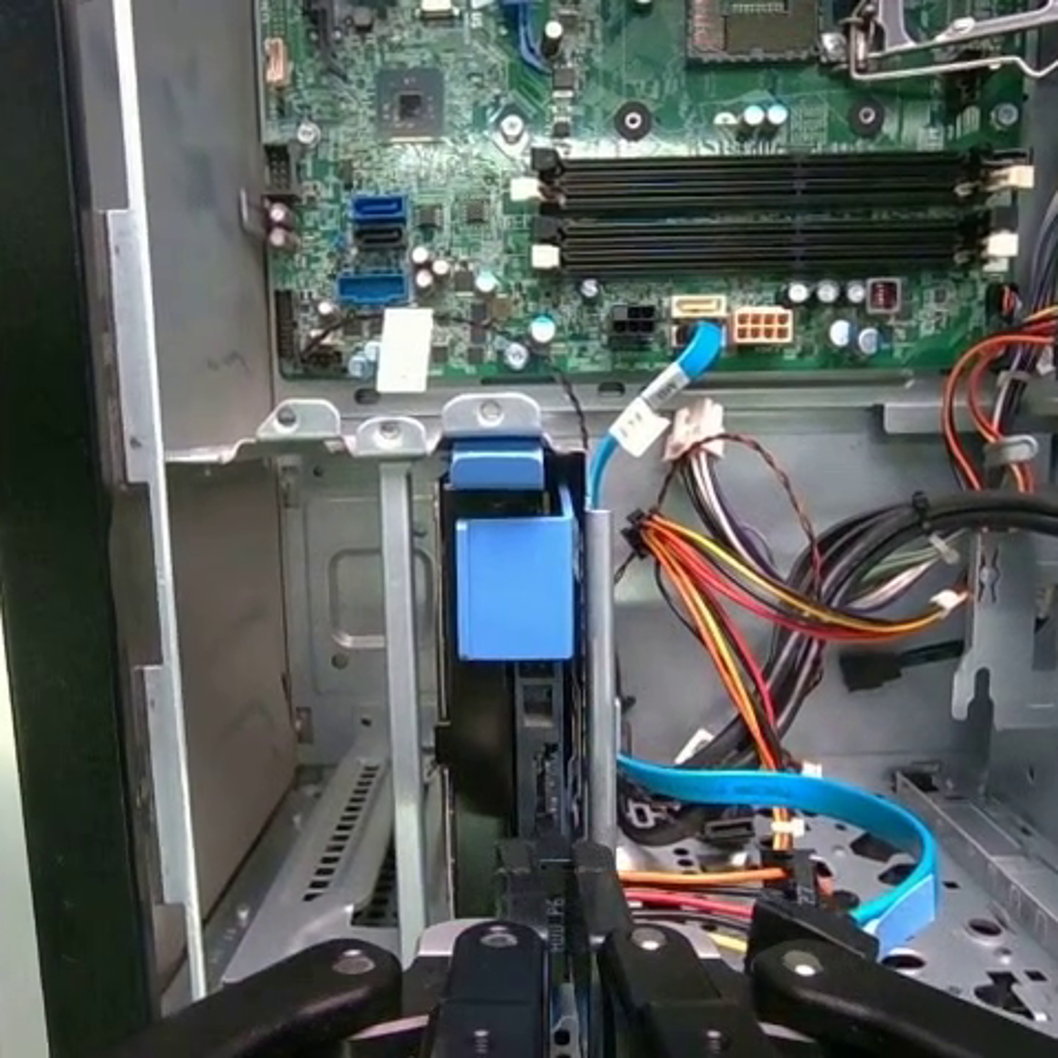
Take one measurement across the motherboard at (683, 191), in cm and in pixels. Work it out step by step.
Actual size ≈ 24.0 cm
Edges: (266, 191), (1017, 191)
Size in pixels = 1017 - 266 = 751 px
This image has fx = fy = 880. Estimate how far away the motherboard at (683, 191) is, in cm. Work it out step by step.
Distance from the camera = focal length · actual size / size in pixels = 880 · 24.0 / 751 = 28.1 cm
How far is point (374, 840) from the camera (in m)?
0.25
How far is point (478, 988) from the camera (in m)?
0.10
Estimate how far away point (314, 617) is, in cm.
32.2
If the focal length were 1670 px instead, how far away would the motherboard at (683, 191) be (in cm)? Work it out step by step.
Distance from the camera = focal length · actual size / size in pixels = 1670 · 24.0 / 751 = 53.4 cm
